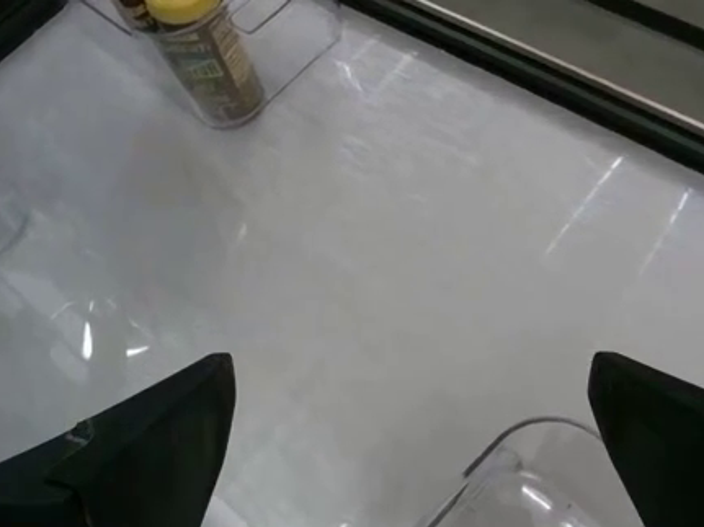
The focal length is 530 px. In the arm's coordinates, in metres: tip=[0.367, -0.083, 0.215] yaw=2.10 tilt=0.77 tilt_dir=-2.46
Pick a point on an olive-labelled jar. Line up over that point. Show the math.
Olive-labelled jar: pixel (198, 38)
Where the gripper would land: (450, 469)
Error right in the picture ~ -0.148 m
Error up in the picture ~ 0.265 m
Picture right, in the arm's axes = (cos(yaw), sin(yaw)) = (cos(2.10), sin(2.10)) = (-0.505, 0.863)
Picture up, in the arm's axes = (-sin(yaw), cos(yaw)) = (-0.863, -0.505)
Move = error right * picture right + error up * picture up = -0.148 * (-0.505, 0.863) + 0.265 * (-0.863, -0.505) = (-0.154, -0.262) m
Target = tip + move = (0.367, -0.083) + (-0.154, -0.262) = (0.213, -0.345) m
Distance to move = sqrt((-0.154)**2 + (-0.262)**2) = 0.304 m
Lined up before moving (within 0.02 m)? 0.304 >= 0.02, so no
